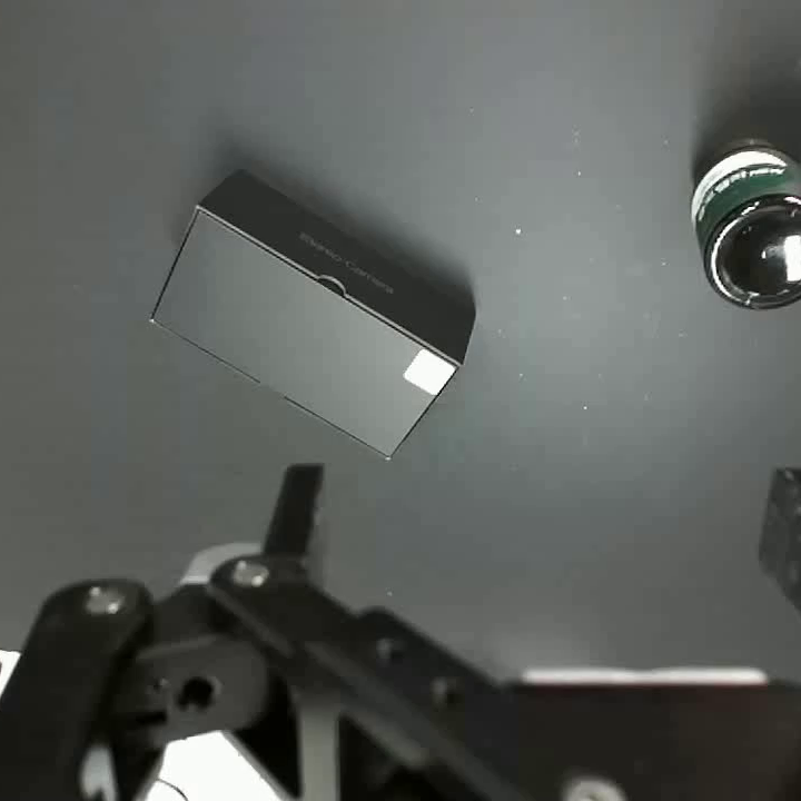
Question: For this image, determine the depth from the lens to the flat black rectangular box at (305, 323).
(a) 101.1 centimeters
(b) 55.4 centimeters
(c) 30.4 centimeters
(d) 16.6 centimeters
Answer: (b)

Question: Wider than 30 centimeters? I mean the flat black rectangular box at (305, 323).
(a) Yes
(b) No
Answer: (b)

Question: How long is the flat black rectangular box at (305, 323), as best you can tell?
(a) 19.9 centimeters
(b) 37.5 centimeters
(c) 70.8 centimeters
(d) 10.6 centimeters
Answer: (a)

